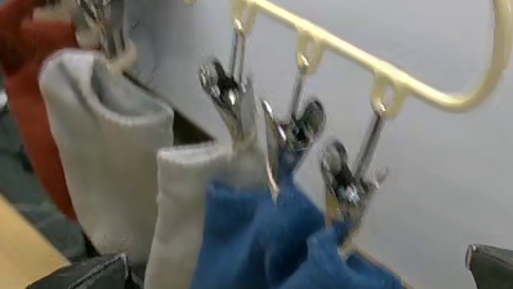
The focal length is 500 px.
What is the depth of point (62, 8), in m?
0.298
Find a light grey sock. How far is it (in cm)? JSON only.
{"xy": [111, 127], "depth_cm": 30.6}
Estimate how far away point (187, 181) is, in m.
0.280
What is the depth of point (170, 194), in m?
0.290
